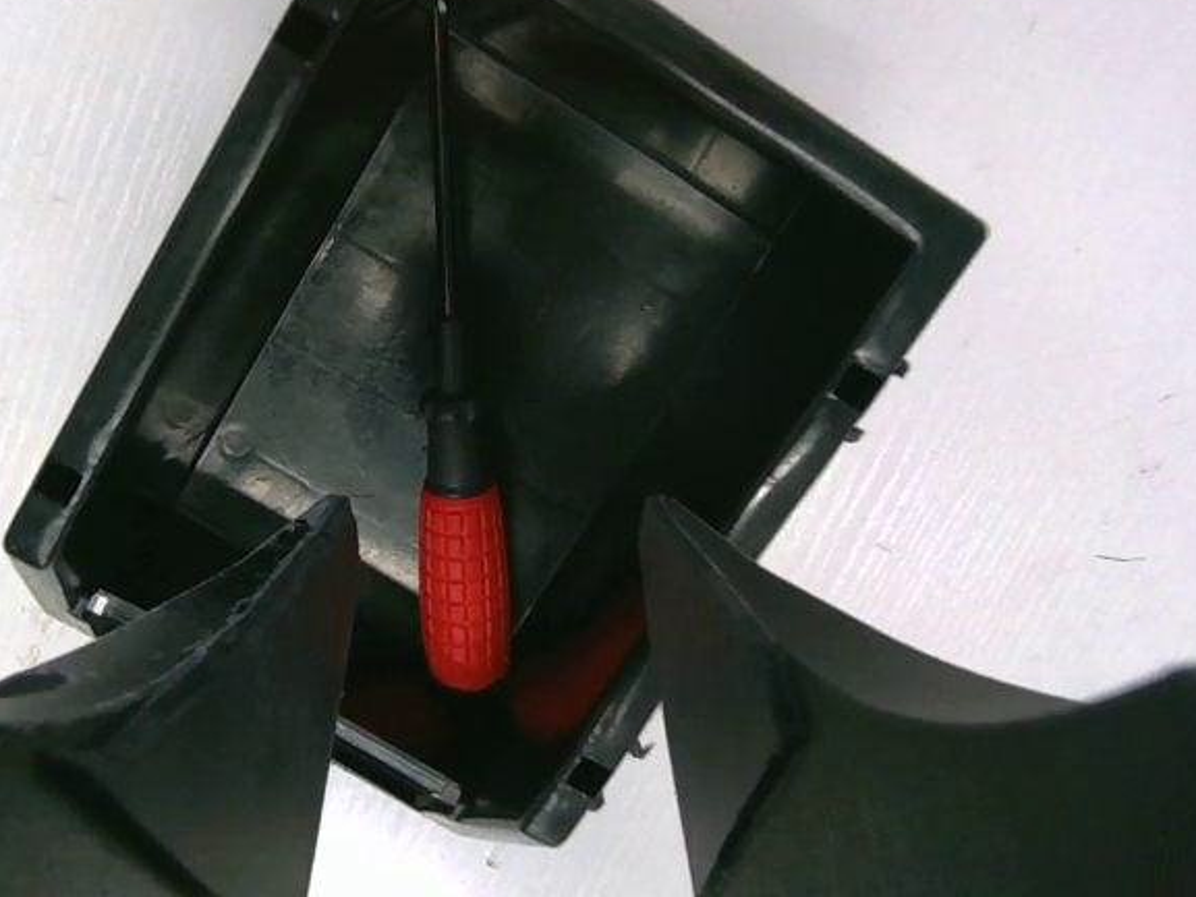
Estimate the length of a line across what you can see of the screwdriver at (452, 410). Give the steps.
Real span ≈ 15.7 cm
Edges: (431, 72), (470, 690)
Apparent span = √((470 − 431)² + (690 − 72)²) = 619 px
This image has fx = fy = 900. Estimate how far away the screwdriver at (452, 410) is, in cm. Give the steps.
Distance = focal length × real span ÷ apparent span = 900 × 15.7 ÷ 619 = 22.8 cm
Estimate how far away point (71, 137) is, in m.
0.23
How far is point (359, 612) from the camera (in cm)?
24.4
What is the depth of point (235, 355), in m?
0.21
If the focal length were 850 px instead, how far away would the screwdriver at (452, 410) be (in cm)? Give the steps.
Distance = focal length × real span ÷ apparent span = 850 × 15.7 ÷ 619 = 21.6 cm
